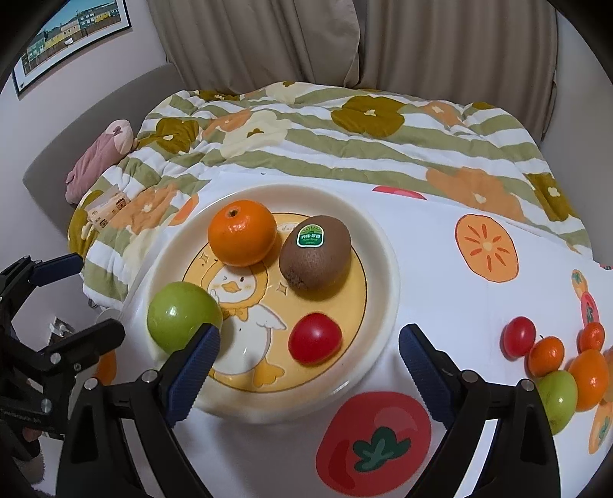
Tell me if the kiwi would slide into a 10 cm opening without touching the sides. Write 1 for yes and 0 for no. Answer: 1
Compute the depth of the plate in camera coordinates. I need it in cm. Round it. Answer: about 14 cm
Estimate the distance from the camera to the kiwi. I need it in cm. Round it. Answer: about 15 cm
